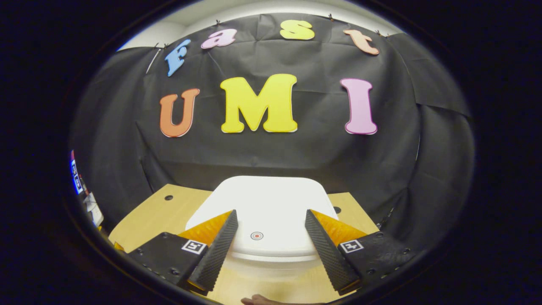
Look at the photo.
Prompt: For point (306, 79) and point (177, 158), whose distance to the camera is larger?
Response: point (177, 158)

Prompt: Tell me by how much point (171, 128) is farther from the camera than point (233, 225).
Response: 46.3 cm

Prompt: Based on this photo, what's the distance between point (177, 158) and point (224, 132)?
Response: 35.5 cm

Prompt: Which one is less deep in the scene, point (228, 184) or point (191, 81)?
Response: point (228, 184)

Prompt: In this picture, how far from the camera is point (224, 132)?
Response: 59.6 cm

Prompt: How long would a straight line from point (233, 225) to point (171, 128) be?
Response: 74.9 cm

